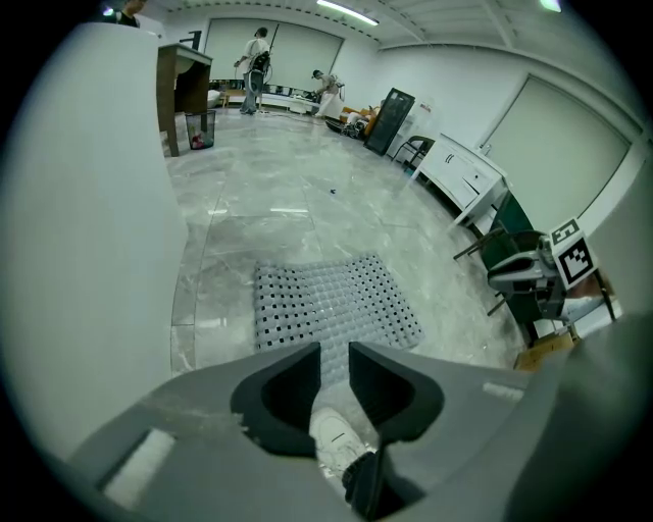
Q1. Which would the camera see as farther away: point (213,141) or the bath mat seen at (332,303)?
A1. point (213,141)

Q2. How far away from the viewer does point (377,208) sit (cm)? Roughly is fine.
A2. 89

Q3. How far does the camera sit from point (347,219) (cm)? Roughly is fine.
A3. 72

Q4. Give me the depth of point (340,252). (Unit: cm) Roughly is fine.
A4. 58

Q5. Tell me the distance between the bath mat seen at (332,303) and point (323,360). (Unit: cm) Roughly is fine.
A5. 16

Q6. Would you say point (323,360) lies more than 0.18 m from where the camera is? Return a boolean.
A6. True

